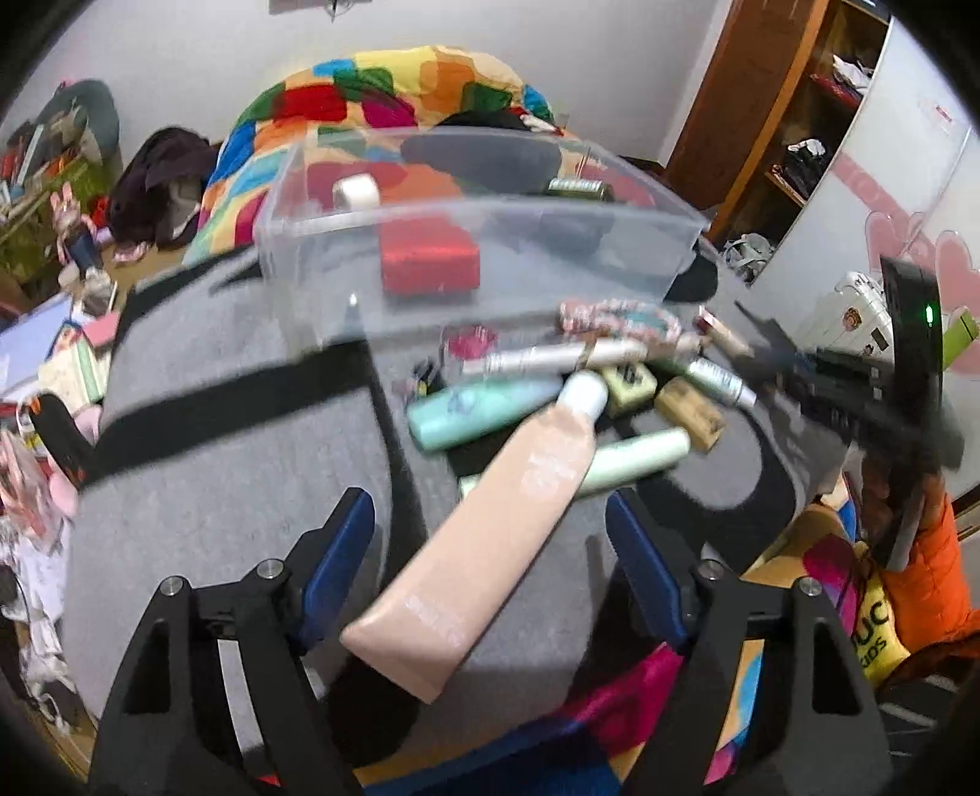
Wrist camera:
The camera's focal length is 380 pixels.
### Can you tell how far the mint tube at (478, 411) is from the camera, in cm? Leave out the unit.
15.5

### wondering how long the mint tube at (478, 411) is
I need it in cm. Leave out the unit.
7.0

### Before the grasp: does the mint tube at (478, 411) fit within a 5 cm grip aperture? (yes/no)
yes

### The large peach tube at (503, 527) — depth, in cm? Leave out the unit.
11.5

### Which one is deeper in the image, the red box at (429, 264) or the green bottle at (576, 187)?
green bottle

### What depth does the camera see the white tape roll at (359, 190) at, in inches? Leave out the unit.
9.0

